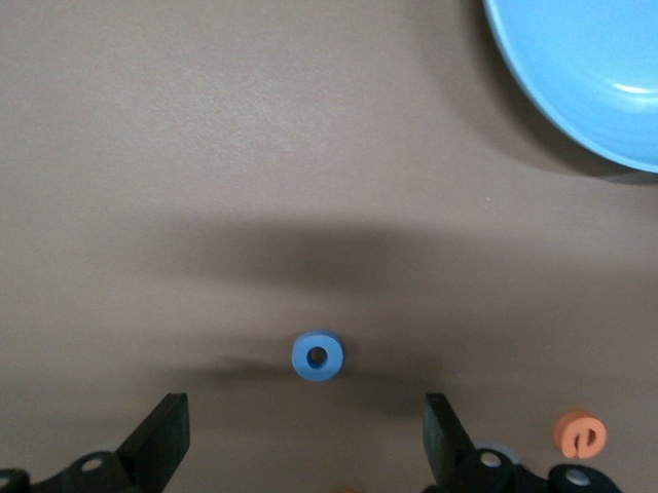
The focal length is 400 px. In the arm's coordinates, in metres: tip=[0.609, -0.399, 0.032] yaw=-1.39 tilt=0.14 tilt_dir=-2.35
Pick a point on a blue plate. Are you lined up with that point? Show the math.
Blue plate: at (581, 55)
Spot straight below the gripper: (305, 364)
Offset right in the image ≈ 0.132 m
Offset up in the image ≈ 0.144 m
Image right, in the arm's axes = (cos(yaw), sin(yaw)) = (cos(-1.39), sin(-1.39)) = (0.180, -0.984)
Image up, in the arm's axes = (-sin(yaw), cos(yaw)) = (0.984, 0.180)
Move = offset right * image right + offset up * image up = 0.132 * (0.180, -0.984) + 0.144 * (0.984, 0.180) = (0.165, -0.104) m
New position = tip + move = (0.609, -0.399) + (0.165, -0.104) = (0.774, -0.503) m
Distance to move = sqrt(0.165^2 + (-0.104)^2) = 0.195 m
Lined up (within 0.02 m)? 0.195 >= 0.02, so no
